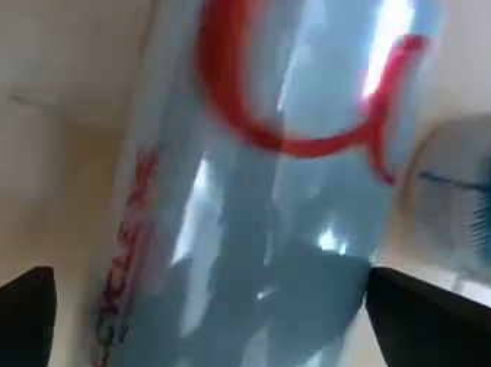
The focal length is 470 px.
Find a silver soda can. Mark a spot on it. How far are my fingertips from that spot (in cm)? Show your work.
Where the fingertips would meet: pixel (225, 293), depth ≈ 10.9 cm
Silver soda can: pixel (271, 123), depth ≈ 8.4 cm
Ahead = object depth - fingertip depth = 8.4 - 10.9 = -2.5 cm
Right of the fingertips ≈ 0.6 cm
Down from the fingertips ≈ -3.4 cm
Total distance = √(ahead² + right² + down²) = √((-2.5)² + 0.6² + (-3.4)²) = 4.3 cm
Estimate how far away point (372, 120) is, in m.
0.091
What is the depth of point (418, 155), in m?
0.159
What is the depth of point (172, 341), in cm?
8.7
